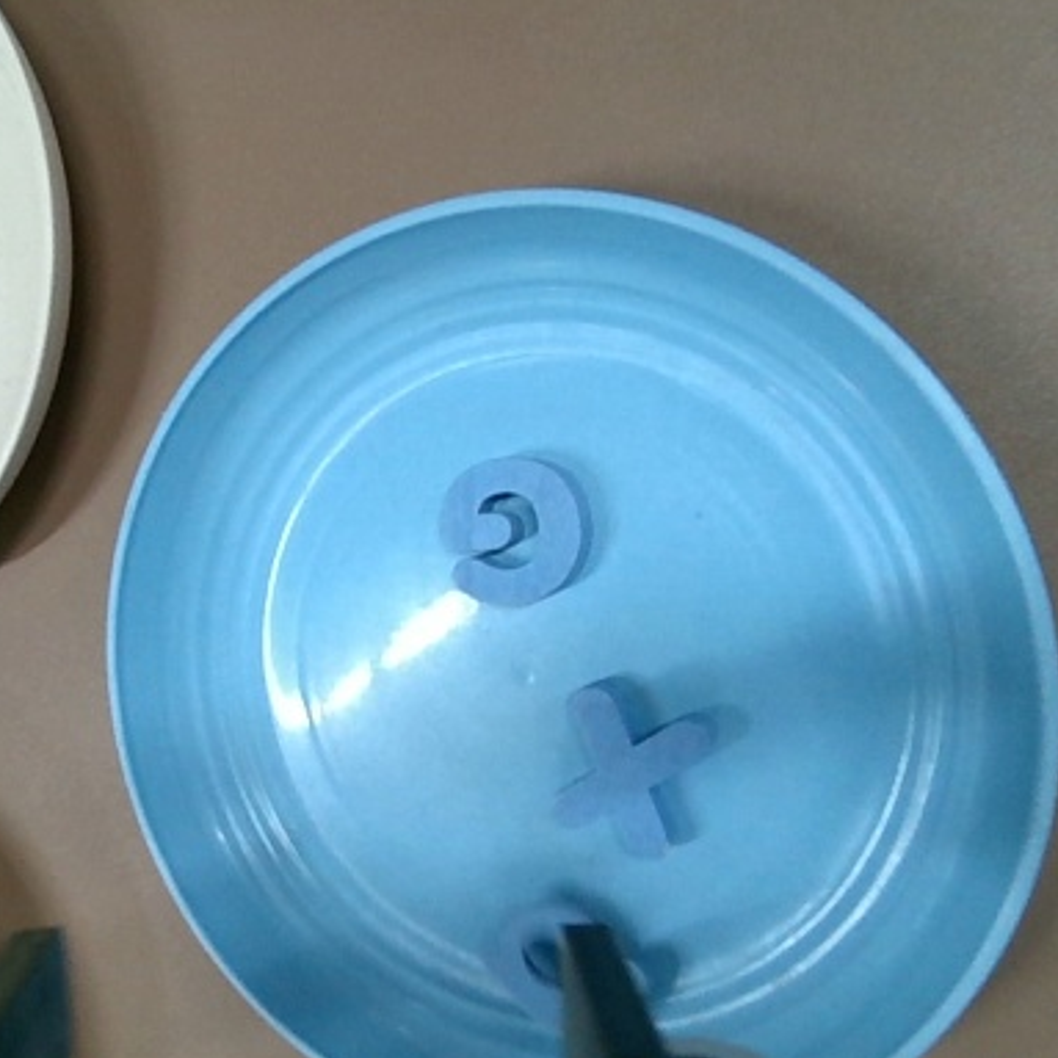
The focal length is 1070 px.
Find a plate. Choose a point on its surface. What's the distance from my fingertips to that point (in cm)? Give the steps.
Where the fingertips would meet: at (314, 959), depth ≈ 16.4 cm
Plate: at (321, 843), depth ≈ 25.8 cm
Ahead = object depth − fingertip depth = 25.8 − 16.4 = 9.4 cm
Right of the fingertips ≈ -0.4 cm
Down from the fingertips ≈ 0.6 cm
Distance = √(ahead² + right² + down²) = √(9.4² + (-0.4)² + 0.6²) = 9.4 cm
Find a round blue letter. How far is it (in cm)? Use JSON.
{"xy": [520, 534], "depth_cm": 22.6}
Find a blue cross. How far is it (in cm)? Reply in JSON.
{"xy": [631, 769], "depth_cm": 21.5}
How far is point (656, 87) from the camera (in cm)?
20.9
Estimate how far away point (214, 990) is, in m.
0.286
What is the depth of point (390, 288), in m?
0.217
